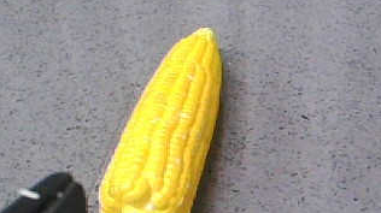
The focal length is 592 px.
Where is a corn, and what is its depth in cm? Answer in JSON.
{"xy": [166, 136], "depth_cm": 31.6}
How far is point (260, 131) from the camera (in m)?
0.390
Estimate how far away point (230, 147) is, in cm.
37.9
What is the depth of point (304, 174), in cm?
36.0
